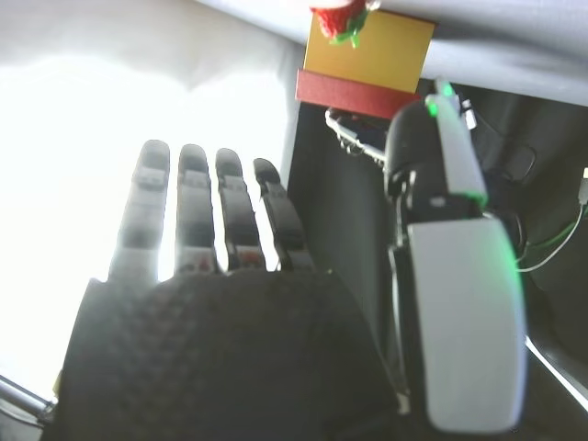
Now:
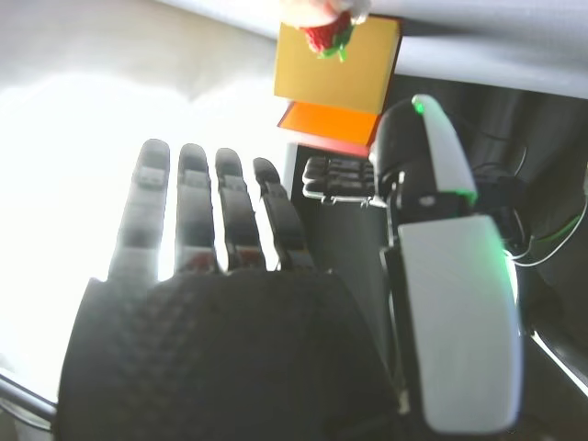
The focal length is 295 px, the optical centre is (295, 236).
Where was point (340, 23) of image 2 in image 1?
[355, 7]
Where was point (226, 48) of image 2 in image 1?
[227, 38]
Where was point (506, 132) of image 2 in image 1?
[503, 136]
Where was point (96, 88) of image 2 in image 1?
[94, 73]
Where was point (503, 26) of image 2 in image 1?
[507, 26]
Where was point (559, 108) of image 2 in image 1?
[556, 114]
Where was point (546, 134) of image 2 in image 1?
[542, 139]
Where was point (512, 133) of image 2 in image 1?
[508, 137]
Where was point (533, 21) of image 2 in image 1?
[538, 23]
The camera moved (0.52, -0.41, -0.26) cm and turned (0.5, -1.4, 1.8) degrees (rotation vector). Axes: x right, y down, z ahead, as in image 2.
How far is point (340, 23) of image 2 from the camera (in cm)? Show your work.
Match in image 1: (355, 7)
Lens distortion: too large to triangulate
Depth ≈ 13.5 cm
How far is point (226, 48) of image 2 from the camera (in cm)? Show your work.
Match in image 1: (227, 38)
Lens distortion: too large to triangulate
Depth ≈ 49.8 cm
